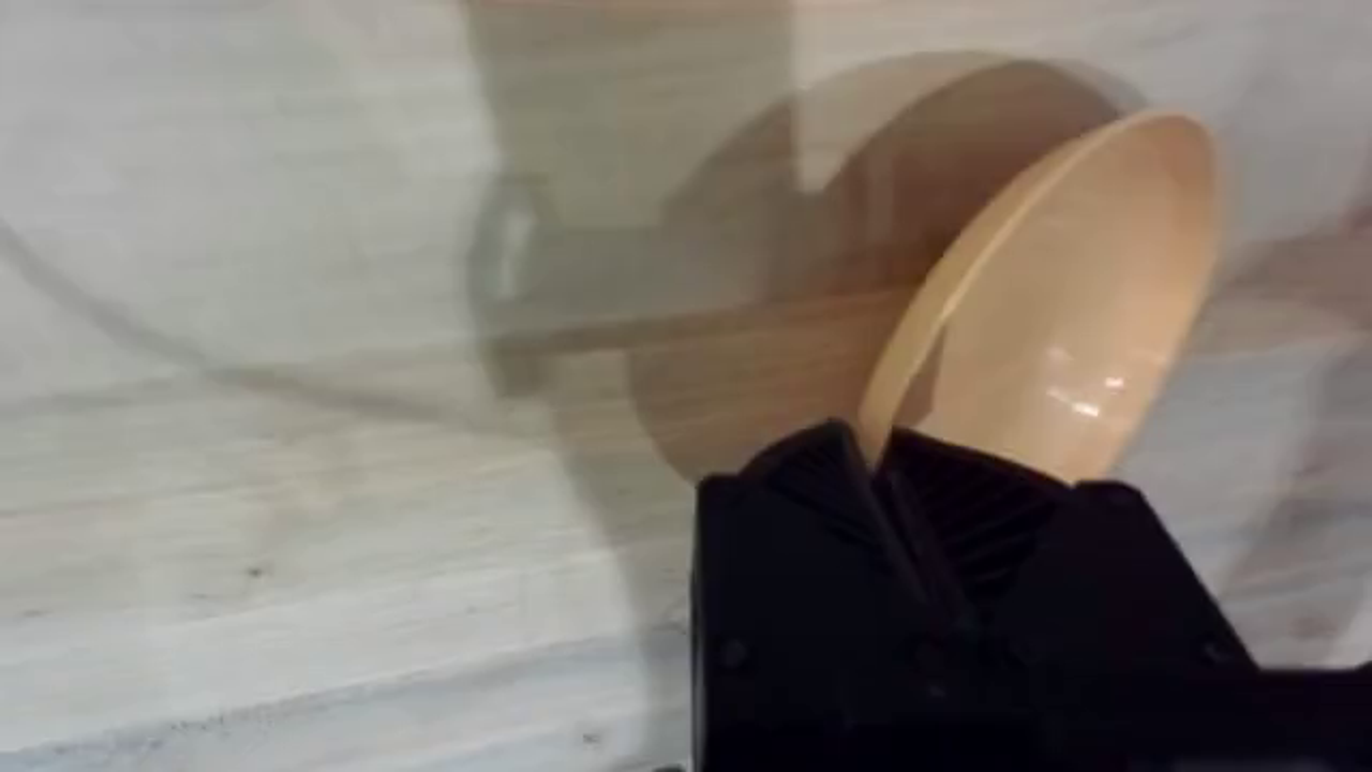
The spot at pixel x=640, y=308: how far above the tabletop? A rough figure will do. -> 0 cm
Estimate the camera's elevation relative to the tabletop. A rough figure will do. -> 22 cm
